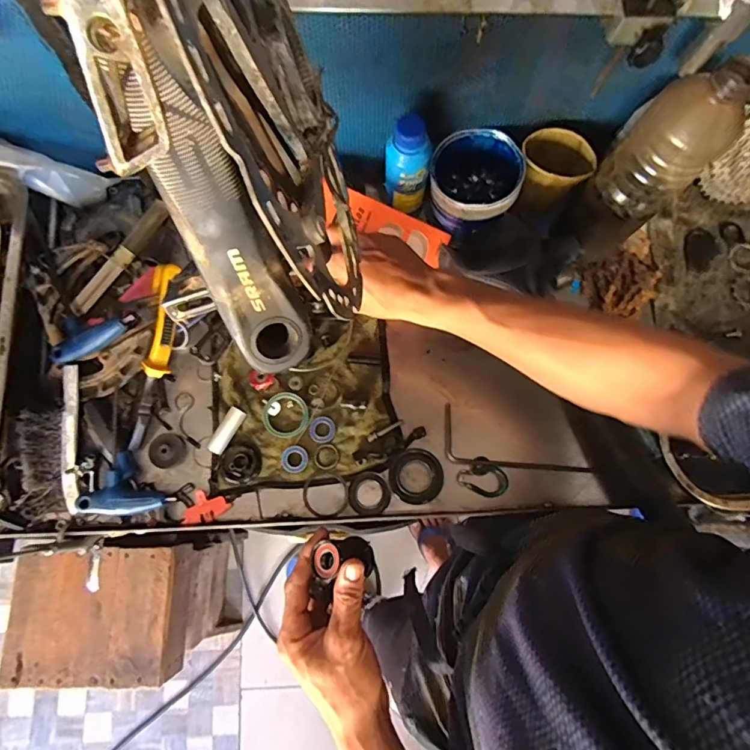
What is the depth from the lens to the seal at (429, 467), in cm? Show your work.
Edge pixels: (415, 448), (415, 505)
True span across the view ≈ 6.5 cm
Span in the image = 505 - 448 = 57 px
Focal length ≈ 480 px
Depth = focal length * true span / span in the image = 480 * 6.5 / 57 = 54.7 cm
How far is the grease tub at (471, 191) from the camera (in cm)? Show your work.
Edge pixels: (461, 130), (461, 238)
True span across the view ≈ 12.7 cm
Span in the image = 238 - 130 = 108 px
Depth = focal length * true span / span in the image = 480 * 12.7 / 108 = 56.4 cm
